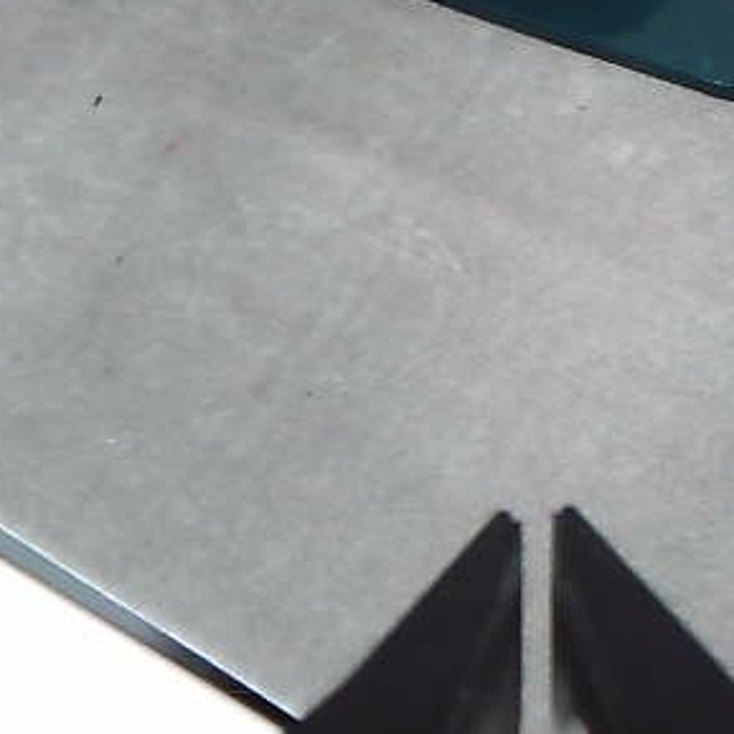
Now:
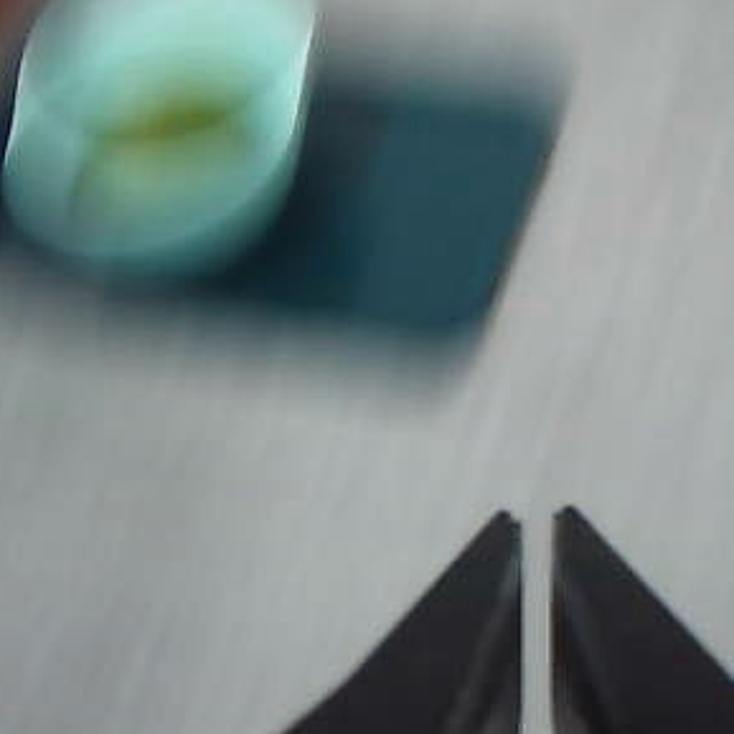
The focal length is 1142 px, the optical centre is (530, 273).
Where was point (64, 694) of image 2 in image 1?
[361, 358]
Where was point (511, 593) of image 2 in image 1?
on the gripper
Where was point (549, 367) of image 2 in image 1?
out of view
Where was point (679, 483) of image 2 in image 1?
out of view
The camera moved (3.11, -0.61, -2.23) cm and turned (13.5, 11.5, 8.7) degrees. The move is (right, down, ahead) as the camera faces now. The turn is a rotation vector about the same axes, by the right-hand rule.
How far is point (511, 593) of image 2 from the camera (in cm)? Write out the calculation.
Match in image 1: it moves with the camera, so can't triangulate
Estimated depth ≈ 10.4 cm
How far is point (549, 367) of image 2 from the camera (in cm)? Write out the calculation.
Match in image 1: out of view, so can't triangulate
Estimated depth ≈ 44.6 cm
